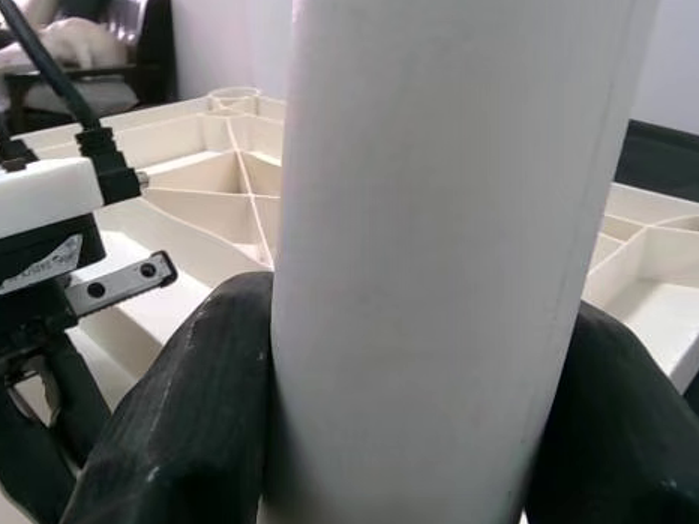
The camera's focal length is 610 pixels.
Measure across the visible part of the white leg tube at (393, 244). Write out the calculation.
Actual span ~ 3.2 cm
Endpoints: (283, 237), (588, 259)
Apparent span = sqrt((588 - 283)**2 + (259 - 237)**2) = 306 px
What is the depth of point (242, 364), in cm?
6.5
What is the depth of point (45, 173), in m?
0.16
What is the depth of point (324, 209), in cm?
6.0
